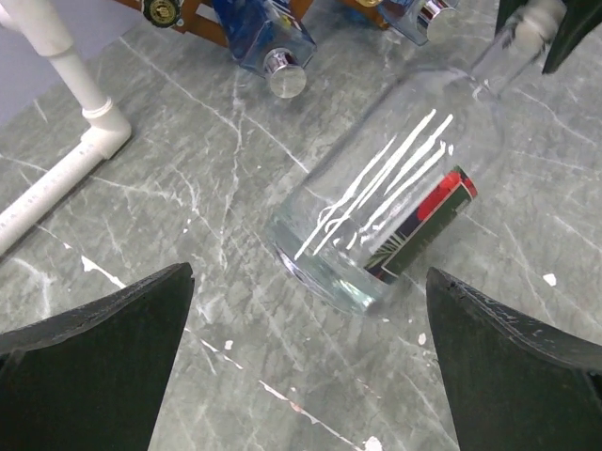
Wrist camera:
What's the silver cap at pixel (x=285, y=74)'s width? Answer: Around 0.030 meters
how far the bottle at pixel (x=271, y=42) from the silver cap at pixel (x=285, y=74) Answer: Around 0.036 meters
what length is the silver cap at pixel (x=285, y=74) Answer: Around 0.044 meters
